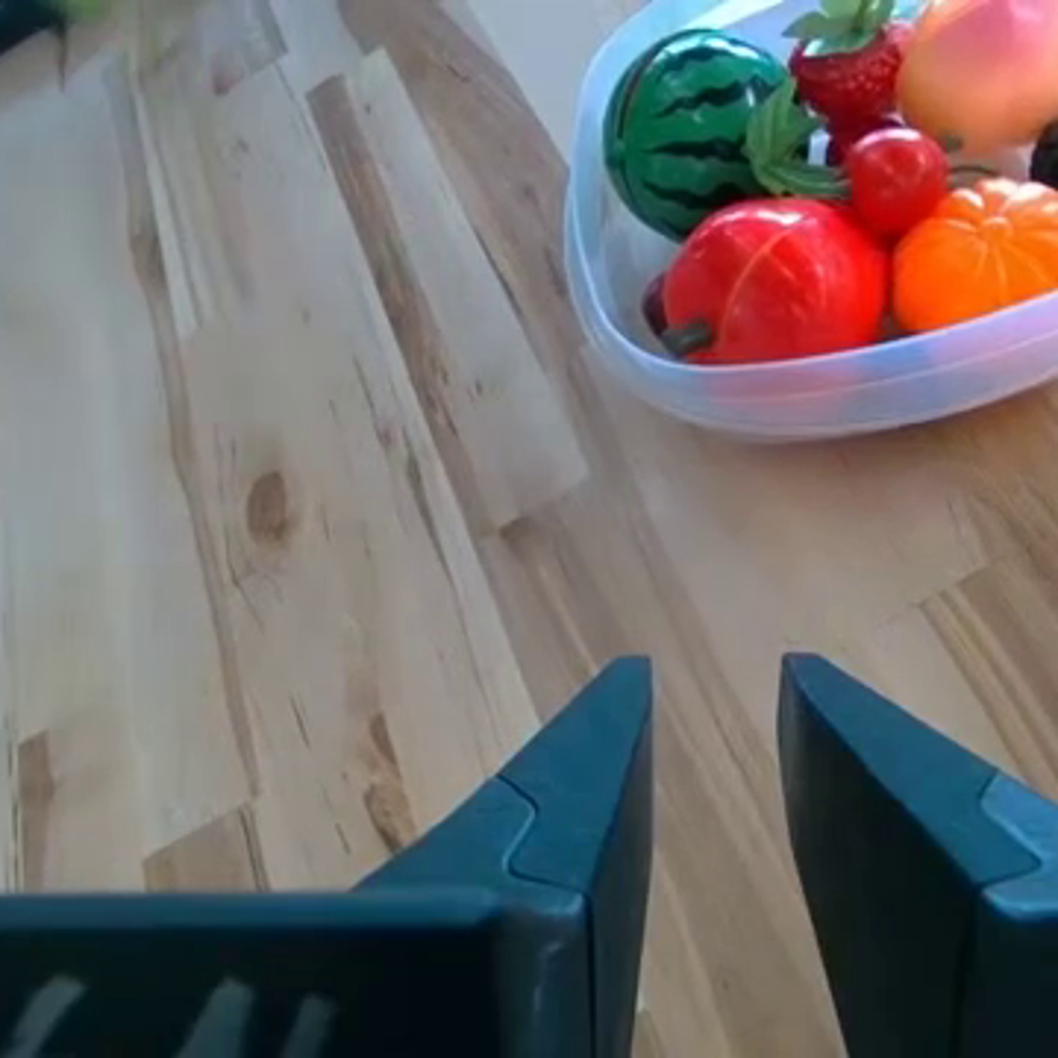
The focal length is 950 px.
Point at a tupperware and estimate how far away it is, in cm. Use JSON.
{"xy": [915, 380], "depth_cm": 25.0}
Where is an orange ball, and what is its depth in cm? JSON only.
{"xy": [1000, 248], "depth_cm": 25.4}
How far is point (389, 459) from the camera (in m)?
0.33
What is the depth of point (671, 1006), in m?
0.23
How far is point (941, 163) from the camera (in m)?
0.27
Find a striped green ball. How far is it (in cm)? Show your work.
Position in the image: (697, 83)
Edge pixels: (608, 119), (744, 143)
Apparent span = √((744 - 608)² + (143 - 119)²) = 138 px
Real span ≈ 4.4 cm
Distance from the camera = focal length · real span / apparent span = 950 · 4.4 / 138 = 30.3 cm
